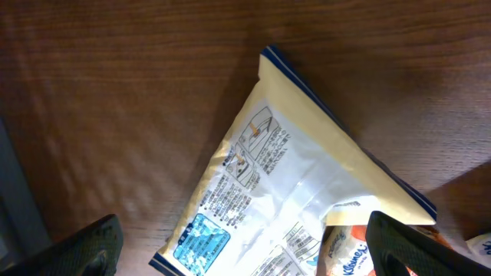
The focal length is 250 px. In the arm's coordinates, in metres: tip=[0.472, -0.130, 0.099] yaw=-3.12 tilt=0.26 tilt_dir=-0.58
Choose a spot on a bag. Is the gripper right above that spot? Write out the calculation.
Bag: pixel (292, 180)
Where the gripper would land: (265, 166)
Gap right in the picture ≈ 0.017 m
Gap up in the picture ≈ -0.003 m
Picture right, in the arm's axes = (cos(yaw), sin(yaw)) = (cos(-3.12), sin(-3.12)) = (-1.000, -0.022)
Picture up, in the arm's axes = (-sin(yaw), cos(yaw)) = (0.022, -1.000)
Move = gap right * picture right + gap up * picture up = 0.017 * (-1.000, -0.022) + (-0.003) * (0.022, -1.000) = (-0.017, 0.003) m
New position = tip + move = (0.472, -0.130) + (-0.017, 0.003) = (0.455, -0.127) m
Length of the move = sqrt((-0.017)^2 + 0.003^2) = 0.017 m
Lined up (within 0.02 m)? 0.017 < 0.02, so yes
